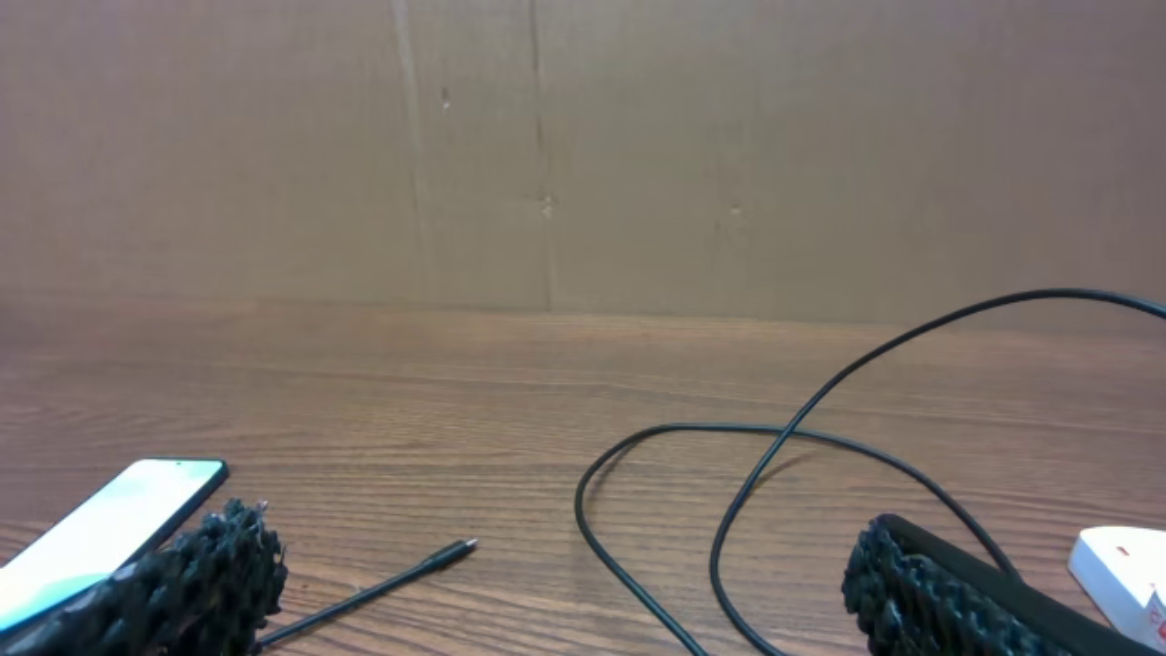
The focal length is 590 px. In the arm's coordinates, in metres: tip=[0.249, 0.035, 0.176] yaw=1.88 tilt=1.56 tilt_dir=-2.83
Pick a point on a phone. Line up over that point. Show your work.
Phone: at (135, 511)
Where the gripper would land: below the image
Error right in the image ≈ -0.295 m
Error up in the image ≈ 0.218 m
Image right, in the arm's axes = (cos(yaw), sin(yaw)) = (cos(1.88), sin(1.88)) = (-0.304, 0.953)
Image up, in the arm's axes = (-sin(yaw), cos(yaw)) = (-0.953, -0.304)
Move = error right * image right + error up * image up = -0.295 * (-0.304, 0.953) + 0.218 * (-0.953, -0.304) = (-0.118, -0.347) m
New position = tip + move = (0.249, 0.035) + (-0.118, -0.347) = (0.131, -0.312) m
Distance to move = sqrt((-0.118)^2 + (-0.347)^2) = 0.367 m
Lined up to begin with (within 0.02 m)? 0.367 >= 0.02, so no
